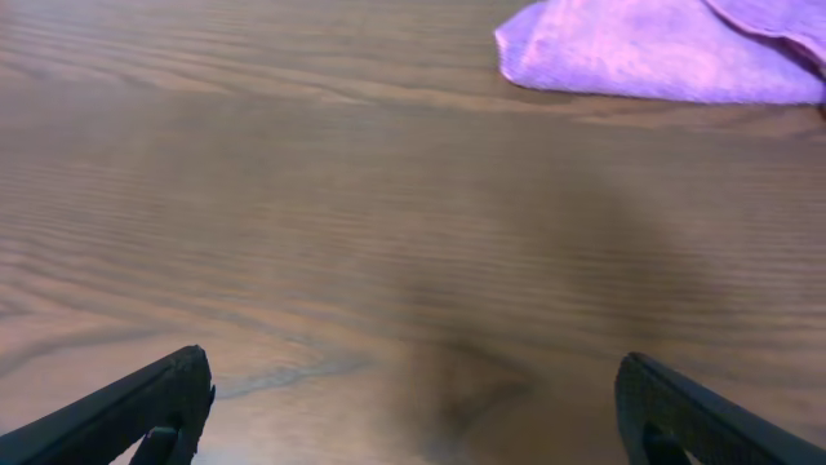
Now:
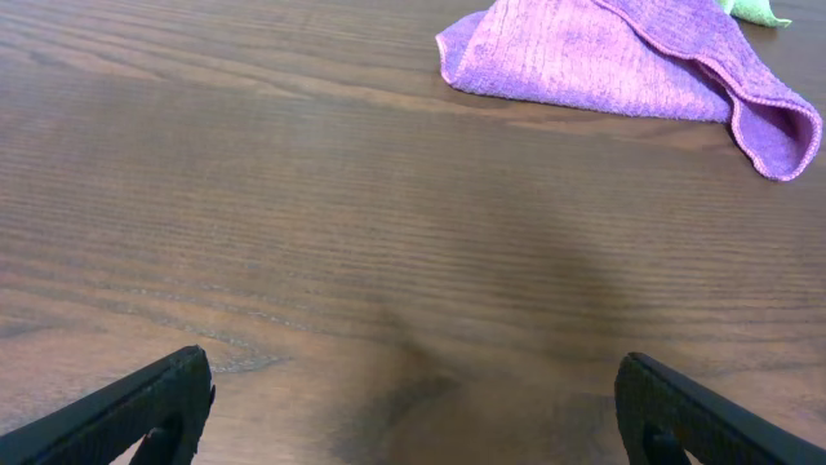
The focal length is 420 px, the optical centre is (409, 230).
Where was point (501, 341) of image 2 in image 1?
[573, 347]
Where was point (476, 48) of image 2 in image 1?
[537, 43]
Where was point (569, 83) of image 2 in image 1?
[638, 73]
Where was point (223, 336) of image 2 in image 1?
[308, 340]
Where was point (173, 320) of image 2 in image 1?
[262, 326]
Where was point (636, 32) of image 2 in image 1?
[715, 11]
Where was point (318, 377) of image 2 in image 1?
[396, 381]
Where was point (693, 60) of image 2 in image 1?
[782, 37]
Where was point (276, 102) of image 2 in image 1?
[341, 110]
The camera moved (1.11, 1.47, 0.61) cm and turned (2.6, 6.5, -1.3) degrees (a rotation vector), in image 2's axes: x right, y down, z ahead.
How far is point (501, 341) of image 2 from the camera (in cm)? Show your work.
Match in image 1: (573, 347)
Lens distortion: small
Corrected for the turn = (573, 347) rotated by (-2.6, -6.5, 1.3) degrees = (519, 366)
Disparity in y = 366 - 341 = 25 px
Pixels from centre = 366 - 230 = 136 px
Depth = (focal length * move down - pixels from centre * move ahead) / disparity = (420 * 1.47 - 136 * 0.61) / 25 = (617.4 - 82.96) / 25 = 534.44 / 25 = 21.4 cm
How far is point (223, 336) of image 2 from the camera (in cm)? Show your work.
Match in image 1: (308, 340)
Lens distortion: small
Corrected for the turn = (308, 340) rotated by (-2.6, -6.5, 1.3) degrees = (251, 362)
Disparity in x = 251 - 223 = 28 px
Pixels from centre = 251 - 409 = -158 px
Depth = (focal length * move right - pixels from centre * move ahead) / disparity = (420 * 1.11 - (-158) * 0.61) / 28 = (466.2 - (-96.38)) / 28 = 562.58 / 28 = 20.1 cm
